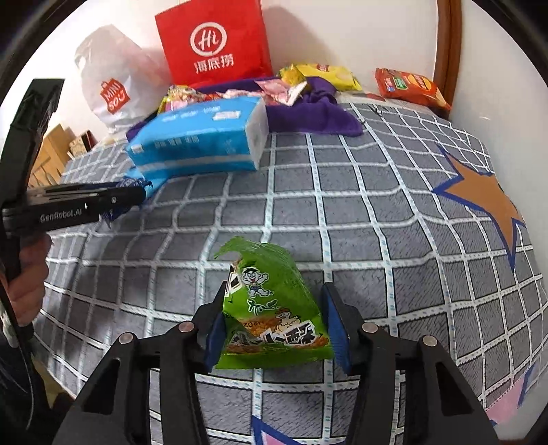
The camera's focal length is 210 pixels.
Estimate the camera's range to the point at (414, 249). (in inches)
5.2 in
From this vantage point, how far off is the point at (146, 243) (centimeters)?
16.2 cm
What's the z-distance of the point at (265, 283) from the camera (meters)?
0.093 m
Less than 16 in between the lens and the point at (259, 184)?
yes
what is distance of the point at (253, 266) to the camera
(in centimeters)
9.3 cm
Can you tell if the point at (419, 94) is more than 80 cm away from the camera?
no
